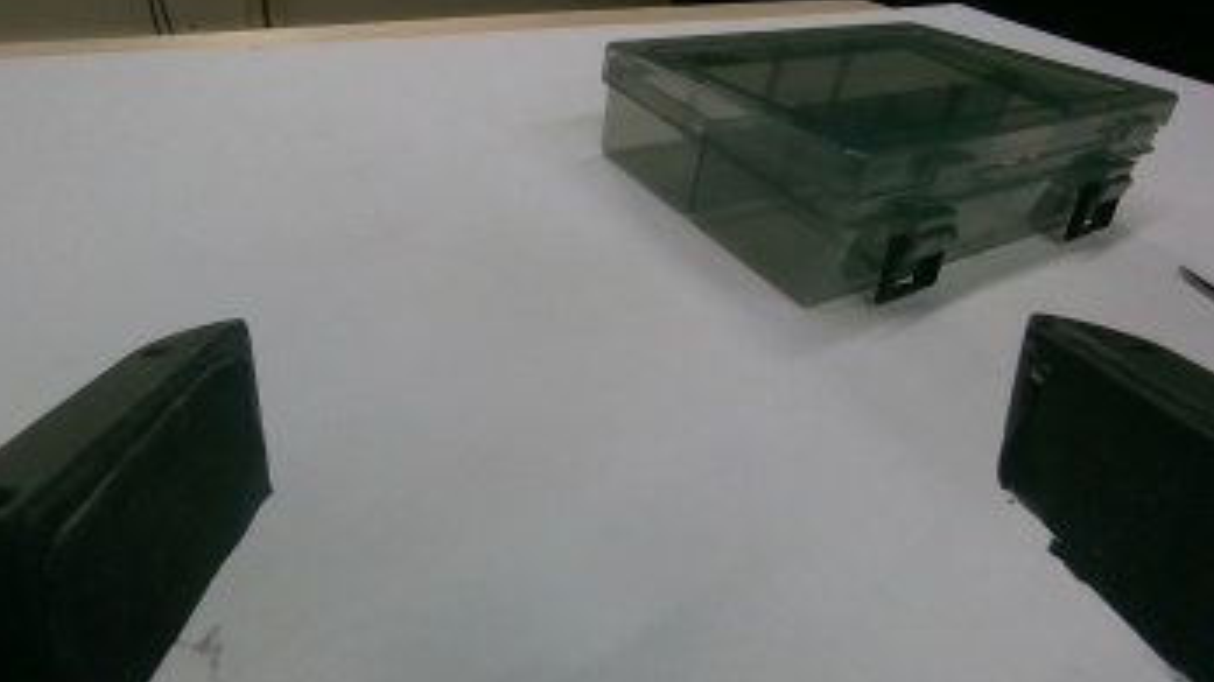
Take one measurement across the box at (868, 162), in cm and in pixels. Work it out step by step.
True size ≈ 21.3 cm
Endpoints: (632, 174), (1149, 148)
Size in the image = √((1149 − 632)² + (174 − 148)²) = 518 px
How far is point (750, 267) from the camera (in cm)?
26.7
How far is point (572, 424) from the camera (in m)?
0.198
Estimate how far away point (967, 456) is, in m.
0.203
